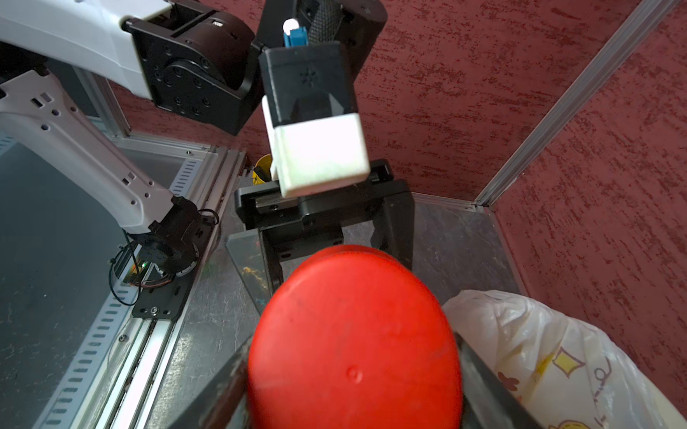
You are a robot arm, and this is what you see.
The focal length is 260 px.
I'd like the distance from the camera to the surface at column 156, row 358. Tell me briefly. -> 427mm, roughly.
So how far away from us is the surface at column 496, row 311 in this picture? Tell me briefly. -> 239mm from the camera.
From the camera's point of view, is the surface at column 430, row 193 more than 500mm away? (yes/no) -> Yes
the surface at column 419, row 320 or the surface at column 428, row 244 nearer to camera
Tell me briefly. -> The surface at column 419, row 320 is nearer the lens.
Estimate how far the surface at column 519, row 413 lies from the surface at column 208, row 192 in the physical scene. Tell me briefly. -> Best guess: 663mm.
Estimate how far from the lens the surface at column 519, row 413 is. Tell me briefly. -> Maybe 65mm.
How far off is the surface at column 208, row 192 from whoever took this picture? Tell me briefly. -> Maybe 616mm.
